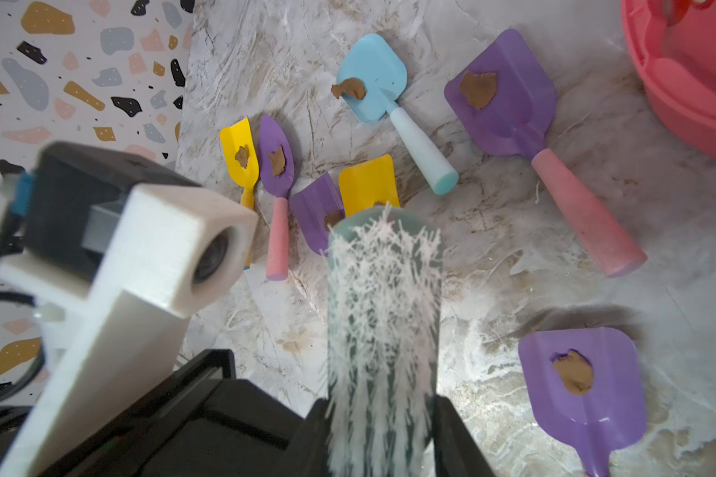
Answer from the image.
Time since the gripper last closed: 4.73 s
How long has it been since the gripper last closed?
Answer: It has been 4.73 seconds since the gripper last closed.
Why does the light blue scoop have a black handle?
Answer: The light blue scoop's handle is not black; it is a pale blue.
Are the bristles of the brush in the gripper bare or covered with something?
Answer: Unclear, but they look white
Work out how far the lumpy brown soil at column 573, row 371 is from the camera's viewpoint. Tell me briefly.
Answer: Roughly 209 mm from the viewpoint.
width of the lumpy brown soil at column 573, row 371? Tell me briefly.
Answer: Something like 22 mm.
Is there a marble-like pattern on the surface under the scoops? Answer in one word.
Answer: Yes
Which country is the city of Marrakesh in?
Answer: Morocco
